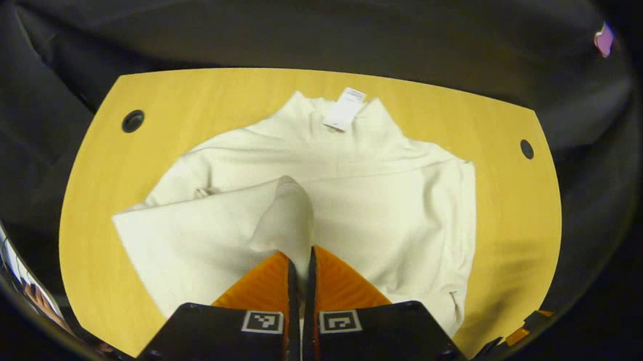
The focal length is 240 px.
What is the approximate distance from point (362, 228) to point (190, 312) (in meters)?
0.246

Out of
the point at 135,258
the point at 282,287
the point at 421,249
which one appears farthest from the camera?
the point at 421,249

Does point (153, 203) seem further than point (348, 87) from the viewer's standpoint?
No

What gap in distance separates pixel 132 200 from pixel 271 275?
1.046ft

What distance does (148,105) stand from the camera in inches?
13.46

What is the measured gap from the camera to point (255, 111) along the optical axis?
1.164 ft

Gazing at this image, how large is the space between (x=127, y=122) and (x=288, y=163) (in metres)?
0.356

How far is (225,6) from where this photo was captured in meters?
0.211

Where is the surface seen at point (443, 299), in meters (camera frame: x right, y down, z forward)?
(0.175, 0.197, 0.256)

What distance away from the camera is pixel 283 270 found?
118 mm

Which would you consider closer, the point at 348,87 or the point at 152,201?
the point at 152,201

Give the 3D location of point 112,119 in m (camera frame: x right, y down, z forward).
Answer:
(-0.441, -0.132, 0.322)

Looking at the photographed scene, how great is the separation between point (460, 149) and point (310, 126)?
28.2 cm

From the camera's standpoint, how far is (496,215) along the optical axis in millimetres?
335

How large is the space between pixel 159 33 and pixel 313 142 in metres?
0.345

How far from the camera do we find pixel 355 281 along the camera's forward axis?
107 millimetres

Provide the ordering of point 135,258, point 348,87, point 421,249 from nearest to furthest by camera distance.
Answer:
1. point 135,258
2. point 421,249
3. point 348,87

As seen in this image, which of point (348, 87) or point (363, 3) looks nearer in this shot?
point (363, 3)

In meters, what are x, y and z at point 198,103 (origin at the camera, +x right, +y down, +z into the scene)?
(-0.220, -0.154, 0.351)

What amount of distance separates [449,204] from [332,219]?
17.9cm

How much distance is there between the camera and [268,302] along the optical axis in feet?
0.284

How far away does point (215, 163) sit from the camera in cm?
30.2

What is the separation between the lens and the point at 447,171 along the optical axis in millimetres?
329
